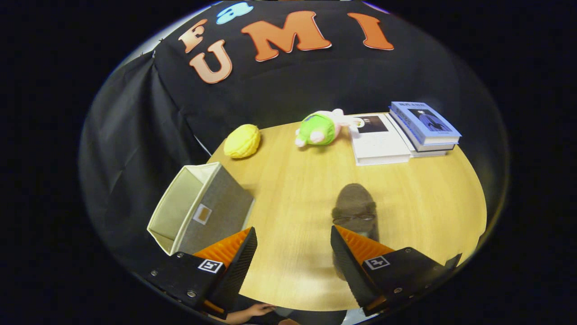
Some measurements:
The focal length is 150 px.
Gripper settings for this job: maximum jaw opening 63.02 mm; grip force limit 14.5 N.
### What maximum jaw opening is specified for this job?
The specified maximum jaw opening is 63.02 mm.

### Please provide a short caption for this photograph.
Gripper view of a table with toys, books and a storage box

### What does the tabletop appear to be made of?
The tabletop appears to be made of light-coloured wood or a wood-effect laminate.

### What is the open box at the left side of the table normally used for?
It is normally used for storing and organising household items.

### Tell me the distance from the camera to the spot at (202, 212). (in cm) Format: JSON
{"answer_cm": 24.0}

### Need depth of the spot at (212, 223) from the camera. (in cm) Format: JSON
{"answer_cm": 26.0}

